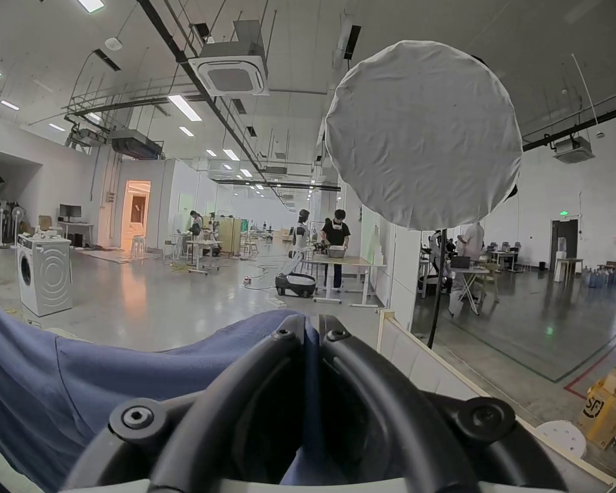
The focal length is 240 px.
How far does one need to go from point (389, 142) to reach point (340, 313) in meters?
3.48

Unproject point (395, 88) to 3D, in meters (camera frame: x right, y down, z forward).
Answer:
(0.311, -0.546, 0.695)

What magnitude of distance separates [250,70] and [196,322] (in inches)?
134.51

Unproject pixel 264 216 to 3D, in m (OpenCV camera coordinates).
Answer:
(-1.304, -0.881, 7.094)

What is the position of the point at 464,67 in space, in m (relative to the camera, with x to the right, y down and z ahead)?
(0.524, -0.571, 0.539)

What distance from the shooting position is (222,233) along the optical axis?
22.471 feet

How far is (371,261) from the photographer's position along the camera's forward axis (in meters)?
3.86

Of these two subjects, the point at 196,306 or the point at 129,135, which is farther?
the point at 129,135

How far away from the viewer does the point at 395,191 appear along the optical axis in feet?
3.20

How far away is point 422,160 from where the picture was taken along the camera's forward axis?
0.82 m

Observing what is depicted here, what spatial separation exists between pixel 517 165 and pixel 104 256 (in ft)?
25.53

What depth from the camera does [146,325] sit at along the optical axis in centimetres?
254.4

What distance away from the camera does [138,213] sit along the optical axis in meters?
6.41

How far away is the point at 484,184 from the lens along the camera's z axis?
733mm

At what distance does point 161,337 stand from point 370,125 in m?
2.91

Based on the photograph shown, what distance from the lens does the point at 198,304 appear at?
12.051ft

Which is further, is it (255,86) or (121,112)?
(121,112)

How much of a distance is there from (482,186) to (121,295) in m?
4.57

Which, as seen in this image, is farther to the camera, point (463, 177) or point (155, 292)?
point (155, 292)

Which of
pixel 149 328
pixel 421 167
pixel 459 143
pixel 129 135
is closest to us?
pixel 459 143

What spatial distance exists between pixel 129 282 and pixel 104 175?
174.11 inches

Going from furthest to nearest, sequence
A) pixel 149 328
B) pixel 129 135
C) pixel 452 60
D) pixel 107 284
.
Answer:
1. pixel 129 135
2. pixel 107 284
3. pixel 149 328
4. pixel 452 60

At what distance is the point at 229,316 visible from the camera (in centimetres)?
340.5
